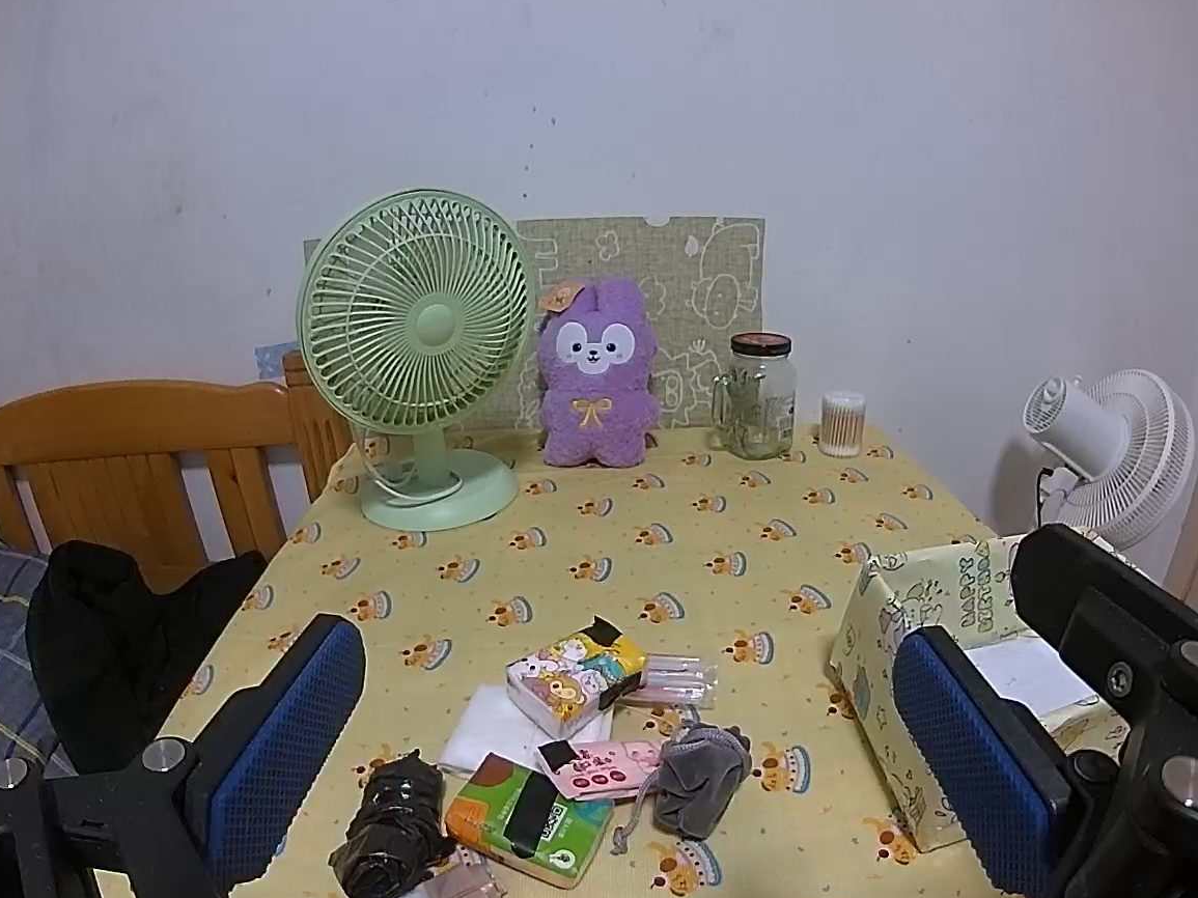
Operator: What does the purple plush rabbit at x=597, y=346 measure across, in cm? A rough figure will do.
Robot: It's about 12 cm across.
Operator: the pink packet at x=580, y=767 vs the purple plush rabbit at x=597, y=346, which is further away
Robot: The farther one is the purple plush rabbit.
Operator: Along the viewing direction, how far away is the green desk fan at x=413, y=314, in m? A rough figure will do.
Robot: Maybe 0.49 m.
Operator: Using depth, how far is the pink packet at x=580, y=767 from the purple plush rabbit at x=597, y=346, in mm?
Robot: roughly 506 mm
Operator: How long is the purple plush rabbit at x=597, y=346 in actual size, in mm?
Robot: Probably 214 mm.
